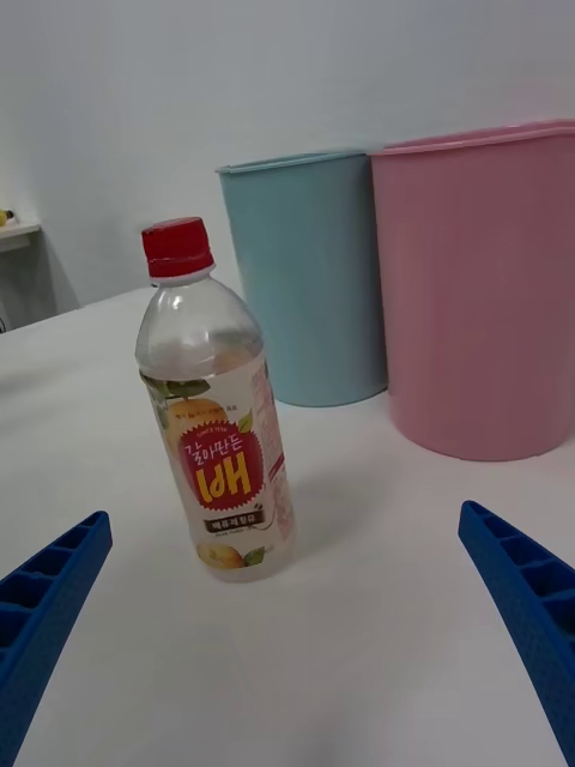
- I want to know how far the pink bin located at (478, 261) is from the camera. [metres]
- Somewhere near 0.286 m.
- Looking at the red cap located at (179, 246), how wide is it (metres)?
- 0.029 m
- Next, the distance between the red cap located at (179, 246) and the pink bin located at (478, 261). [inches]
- I get 7.2 in.
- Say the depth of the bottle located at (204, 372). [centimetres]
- The camera is 22.5 cm from the bottle located at (204, 372).
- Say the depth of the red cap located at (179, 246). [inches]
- Maybe 8.4 in.
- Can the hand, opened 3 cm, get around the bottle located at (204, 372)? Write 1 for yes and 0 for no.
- 0
